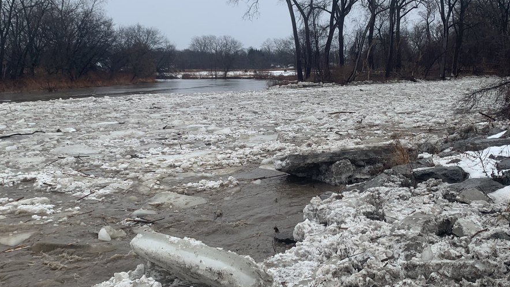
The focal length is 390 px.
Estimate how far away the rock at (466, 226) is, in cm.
281.6
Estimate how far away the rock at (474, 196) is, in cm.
343.4
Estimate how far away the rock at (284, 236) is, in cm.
338.5
